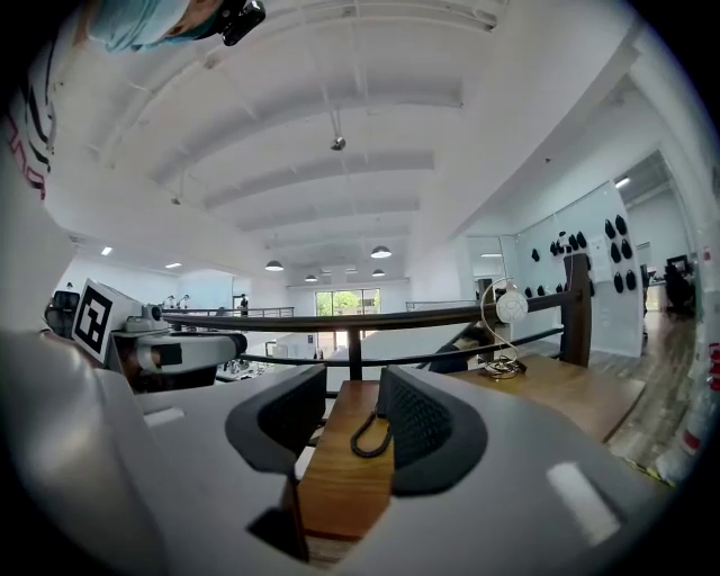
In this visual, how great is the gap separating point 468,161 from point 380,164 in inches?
71.25

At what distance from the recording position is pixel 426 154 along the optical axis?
281.5cm

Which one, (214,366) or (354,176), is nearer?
(214,366)

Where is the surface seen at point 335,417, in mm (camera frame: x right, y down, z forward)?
(-69, 419, 452)

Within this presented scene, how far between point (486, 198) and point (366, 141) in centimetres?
225.0

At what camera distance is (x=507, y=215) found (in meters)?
2.749

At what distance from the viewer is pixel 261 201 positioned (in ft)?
12.319

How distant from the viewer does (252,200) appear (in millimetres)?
3652

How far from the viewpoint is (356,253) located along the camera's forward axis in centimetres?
623.2

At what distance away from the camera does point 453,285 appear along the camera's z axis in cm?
337.1

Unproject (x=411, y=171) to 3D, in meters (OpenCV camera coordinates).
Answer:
(1.159, -2.463, 3.204)

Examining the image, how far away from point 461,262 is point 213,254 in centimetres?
682.5

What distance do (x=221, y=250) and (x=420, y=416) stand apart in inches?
249.40

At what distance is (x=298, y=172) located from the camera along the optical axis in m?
3.121

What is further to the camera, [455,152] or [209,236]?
[209,236]

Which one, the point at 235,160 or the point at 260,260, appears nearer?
the point at 235,160

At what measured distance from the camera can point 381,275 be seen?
20.949 feet

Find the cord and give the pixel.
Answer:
(371, 434)
